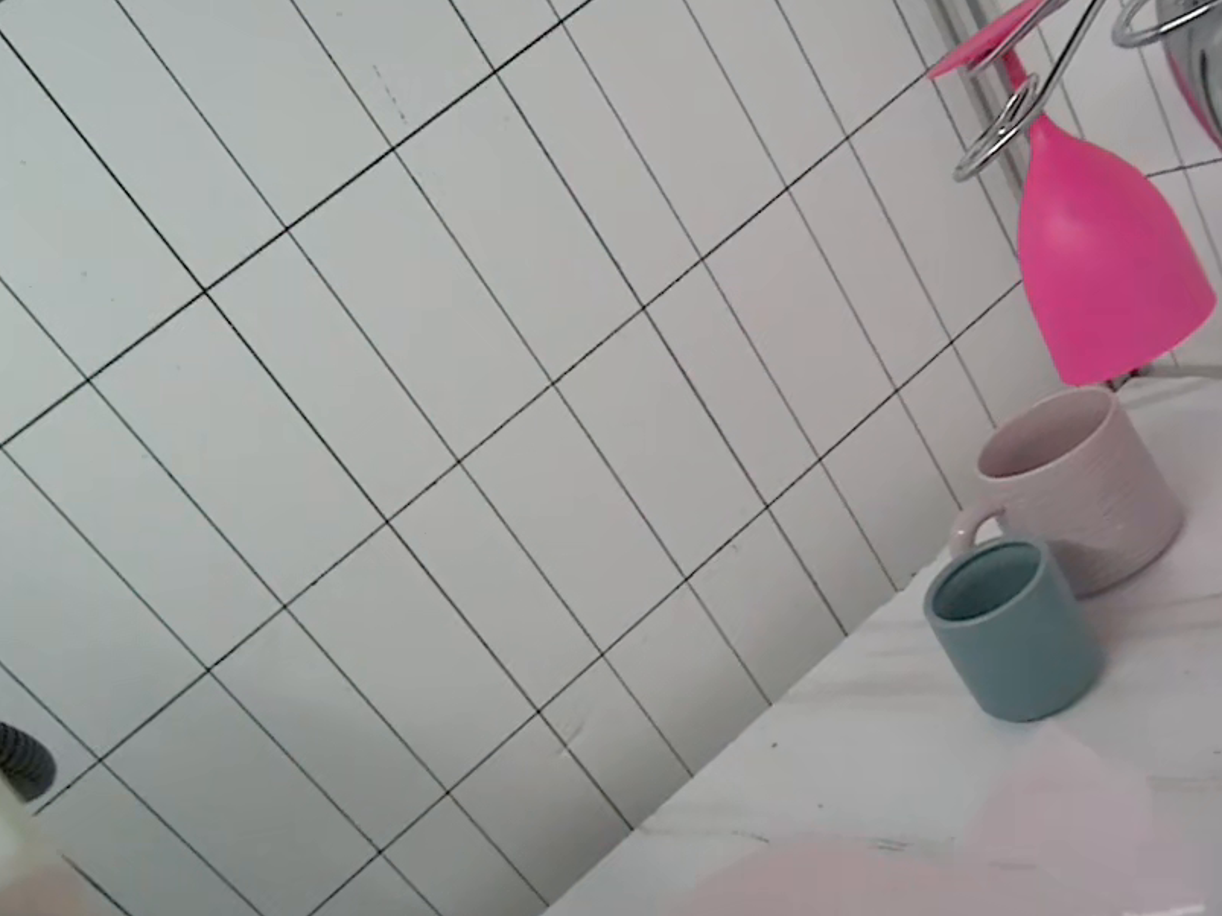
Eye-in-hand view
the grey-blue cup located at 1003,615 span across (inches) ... 2.8
